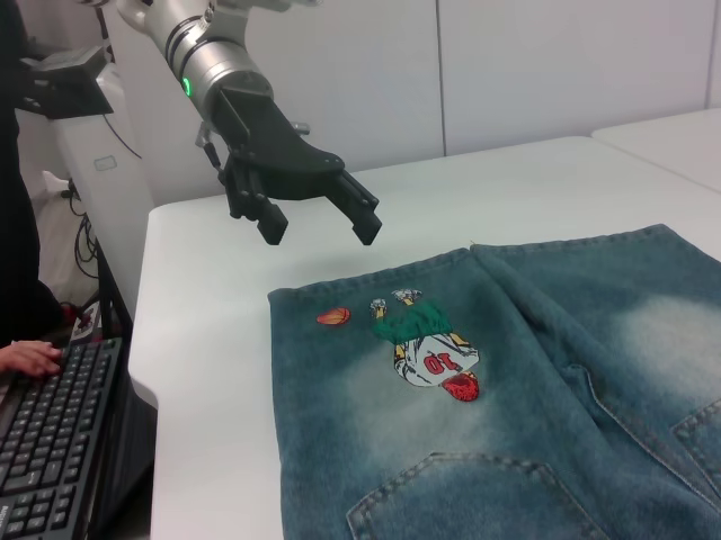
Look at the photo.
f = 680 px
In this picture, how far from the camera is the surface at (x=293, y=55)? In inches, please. 33.4 inches.
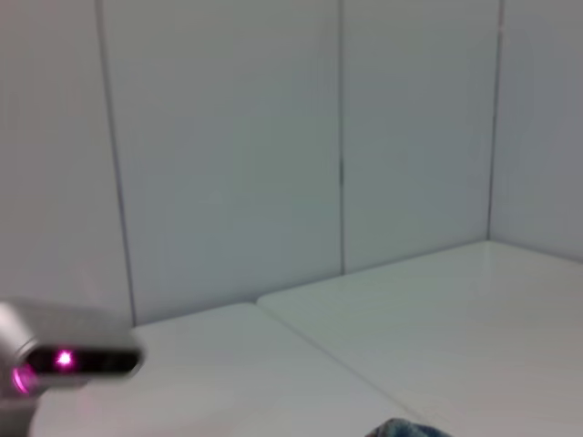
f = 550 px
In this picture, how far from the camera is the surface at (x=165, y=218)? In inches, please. 33.8 inches.
